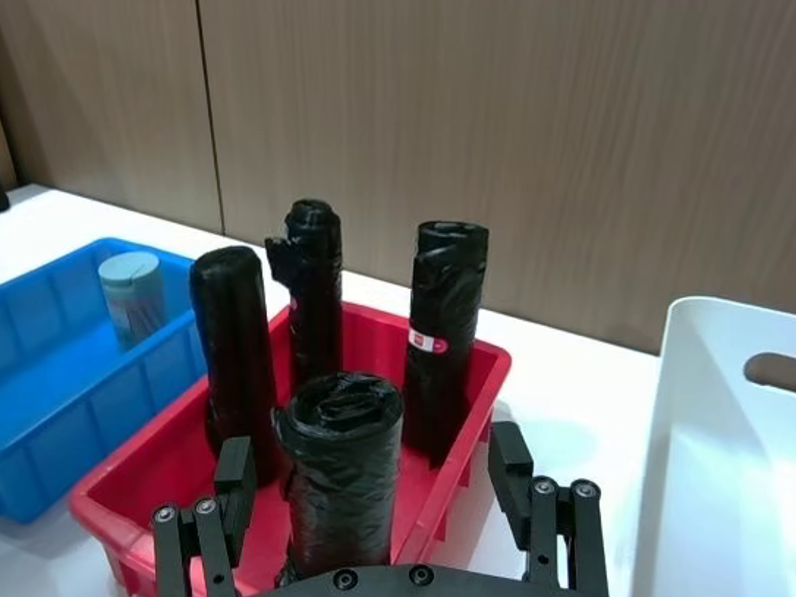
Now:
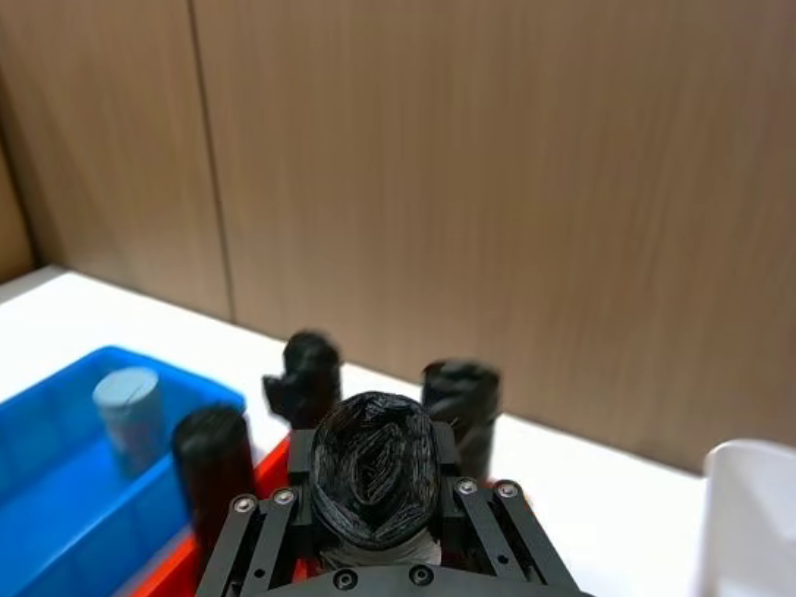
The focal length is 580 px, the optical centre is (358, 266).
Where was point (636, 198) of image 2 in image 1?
[614, 90]
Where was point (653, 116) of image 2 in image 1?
[632, 8]
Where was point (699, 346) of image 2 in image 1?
[665, 232]
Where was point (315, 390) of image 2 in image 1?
[317, 253]
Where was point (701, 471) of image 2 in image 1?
[661, 352]
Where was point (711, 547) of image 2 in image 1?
[668, 397]
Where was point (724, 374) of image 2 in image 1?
[686, 258]
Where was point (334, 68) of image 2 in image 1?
out of view
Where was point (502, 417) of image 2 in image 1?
[481, 312]
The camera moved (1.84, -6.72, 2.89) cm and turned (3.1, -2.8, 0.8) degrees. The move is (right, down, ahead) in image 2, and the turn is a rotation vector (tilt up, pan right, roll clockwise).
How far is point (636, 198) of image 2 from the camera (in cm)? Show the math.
In image 1: (614, 90)
Lens distortion: small
With the camera's turn undone = (614, 90) rotated by (-3.1, 2.8, -0.8) degrees = (642, 116)
Parallax in y = 116 - 198 = -82 px
Pixels from centre = 116 - 266 = -150 px
Depth = (focal length · move down - pixels from centre · move ahead) / parallax = (580 · (-6.72) - (-150) · 2.89) / (-82) = (-3897.6 - (-433.5)) / (-82) = -3464.1 / (-82) = 42.2 cm
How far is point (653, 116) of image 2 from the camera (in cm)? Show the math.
In image 1: (632, 8)
Lens distortion: small
With the camera's turn undone = (632, 8) rotated by (-3.1, 2.8, -0.8) degrees = (657, 35)
Parallax in y = 35 - 116 = -81 px
Pixels from centre = 35 - 266 = -231 px
Depth = (focal length · move down - pixels from centre · move ahead) / parallax = (580 · (-6.72) - (-231) · 2.89) / (-81) = (-3897.6 - (-667.59)) / (-81) = -3230.01 / (-81) = 39.9 cm
